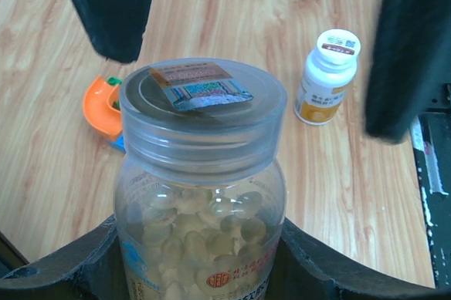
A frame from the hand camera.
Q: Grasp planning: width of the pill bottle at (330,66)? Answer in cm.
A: 4.7
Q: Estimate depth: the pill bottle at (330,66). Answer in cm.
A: 31.5
